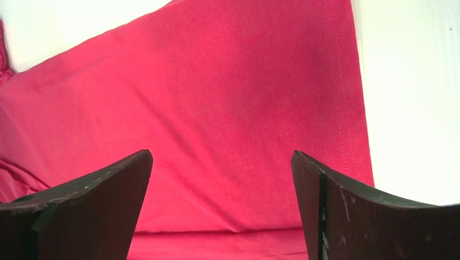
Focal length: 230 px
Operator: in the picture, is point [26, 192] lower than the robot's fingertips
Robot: yes
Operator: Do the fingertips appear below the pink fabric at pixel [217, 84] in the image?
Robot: yes
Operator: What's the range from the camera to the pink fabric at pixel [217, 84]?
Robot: 21.2 centimetres
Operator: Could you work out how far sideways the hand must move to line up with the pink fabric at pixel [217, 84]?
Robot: left by 0.3 centimetres
